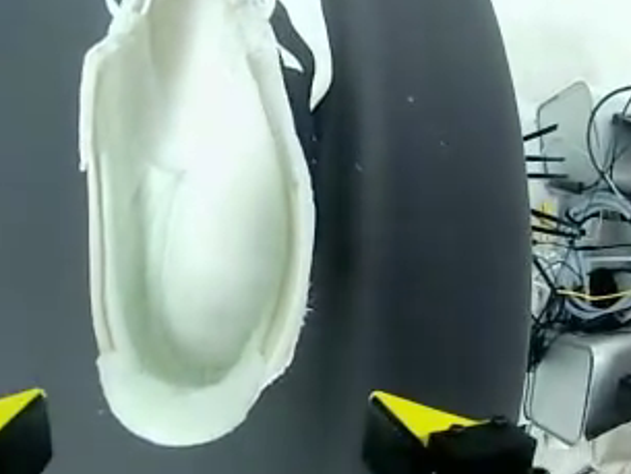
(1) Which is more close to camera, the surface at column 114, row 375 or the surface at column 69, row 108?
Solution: surface at column 114, row 375
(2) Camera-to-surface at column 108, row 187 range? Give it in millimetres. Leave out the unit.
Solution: 141
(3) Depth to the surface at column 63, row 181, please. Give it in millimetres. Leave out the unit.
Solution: 215
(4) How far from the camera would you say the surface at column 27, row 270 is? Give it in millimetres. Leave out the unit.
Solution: 208
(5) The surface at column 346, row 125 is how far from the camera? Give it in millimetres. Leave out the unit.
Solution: 239
